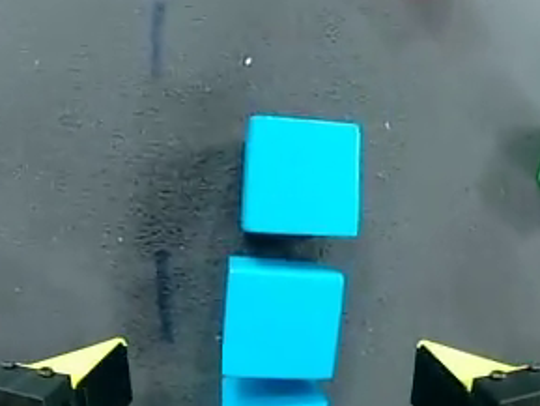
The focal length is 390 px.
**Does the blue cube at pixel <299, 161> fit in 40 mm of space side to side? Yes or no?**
yes

